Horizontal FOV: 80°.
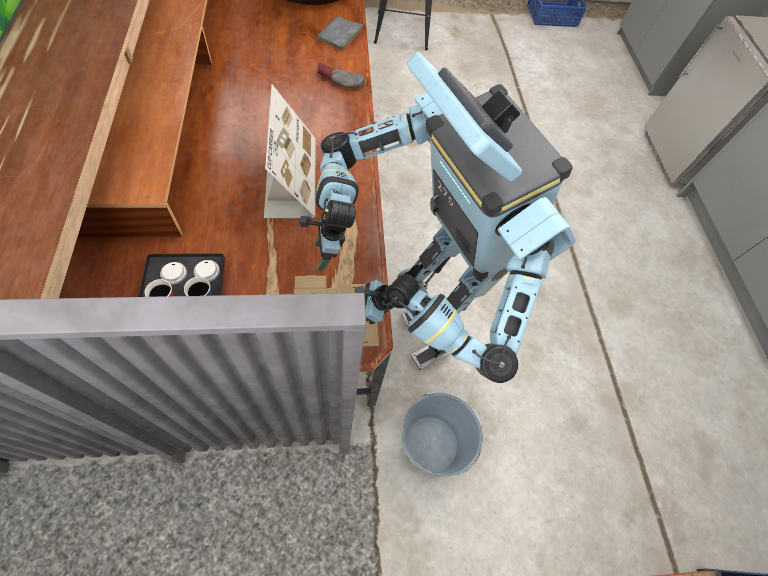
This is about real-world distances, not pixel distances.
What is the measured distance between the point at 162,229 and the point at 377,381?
988 millimetres

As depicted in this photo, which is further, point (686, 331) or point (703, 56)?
point (703, 56)

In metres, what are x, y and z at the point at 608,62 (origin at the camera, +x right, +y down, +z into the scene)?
(1.843, -1.851, 3.729)

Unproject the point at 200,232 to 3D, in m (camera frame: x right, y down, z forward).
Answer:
(-0.674, -0.204, 1.669)

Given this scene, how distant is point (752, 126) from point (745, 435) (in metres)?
1.67

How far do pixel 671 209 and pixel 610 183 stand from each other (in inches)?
16.56

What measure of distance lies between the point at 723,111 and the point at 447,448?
2.50 meters

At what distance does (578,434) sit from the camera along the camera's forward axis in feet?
7.30

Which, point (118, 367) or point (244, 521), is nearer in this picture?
point (118, 367)

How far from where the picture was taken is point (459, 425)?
2.10m

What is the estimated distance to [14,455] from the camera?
186.9 centimetres

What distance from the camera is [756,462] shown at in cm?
224.1

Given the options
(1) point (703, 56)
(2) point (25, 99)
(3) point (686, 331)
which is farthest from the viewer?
(1) point (703, 56)

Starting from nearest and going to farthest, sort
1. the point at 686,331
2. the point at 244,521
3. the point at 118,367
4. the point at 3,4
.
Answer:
the point at 118,367 → the point at 3,4 → the point at 244,521 → the point at 686,331

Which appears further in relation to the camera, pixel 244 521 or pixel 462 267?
pixel 462 267

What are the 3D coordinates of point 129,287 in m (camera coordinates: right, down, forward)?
(-0.862, -0.002, 1.538)

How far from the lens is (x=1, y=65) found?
58.00 inches

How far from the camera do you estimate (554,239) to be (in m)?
1.26

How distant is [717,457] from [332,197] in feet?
7.56

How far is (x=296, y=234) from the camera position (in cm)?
170.3

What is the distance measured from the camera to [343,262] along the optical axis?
1.66 metres

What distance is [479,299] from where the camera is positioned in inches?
100.06

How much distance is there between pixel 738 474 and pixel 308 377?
2.26 meters
